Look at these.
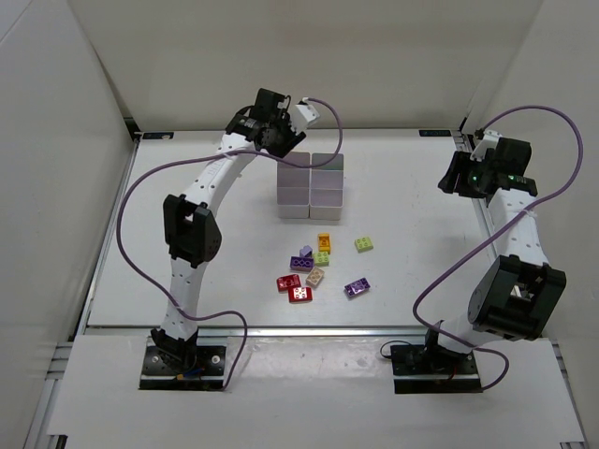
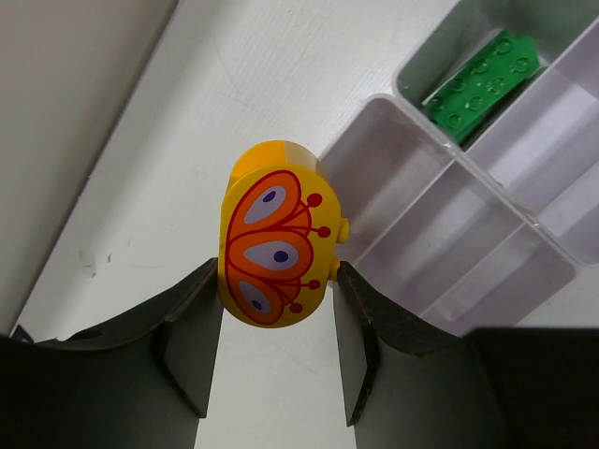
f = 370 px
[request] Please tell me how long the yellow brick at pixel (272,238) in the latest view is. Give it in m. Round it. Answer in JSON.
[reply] {"value_m": 0.07}
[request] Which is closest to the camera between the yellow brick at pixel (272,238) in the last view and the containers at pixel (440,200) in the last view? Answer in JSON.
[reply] {"value": "yellow brick"}
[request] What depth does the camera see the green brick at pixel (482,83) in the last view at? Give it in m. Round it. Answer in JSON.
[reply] {"value_m": 0.23}
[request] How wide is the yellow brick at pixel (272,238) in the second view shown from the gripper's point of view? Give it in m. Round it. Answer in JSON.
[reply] {"value_m": 0.04}
